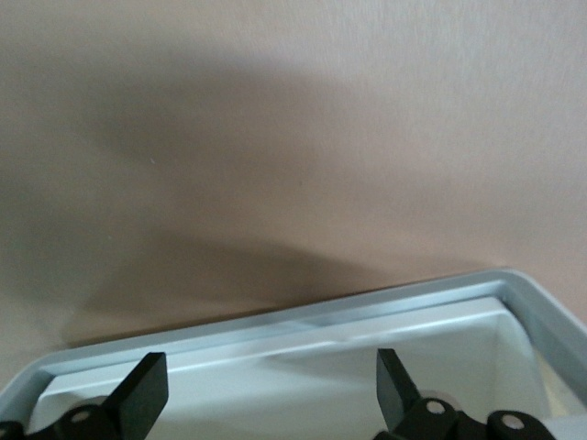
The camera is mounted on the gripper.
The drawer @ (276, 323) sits 18.8 cm from the camera.
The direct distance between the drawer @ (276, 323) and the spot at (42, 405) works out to 13.7 cm.
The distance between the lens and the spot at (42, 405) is 19.3 cm.
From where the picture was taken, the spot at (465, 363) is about 18.9 cm away.
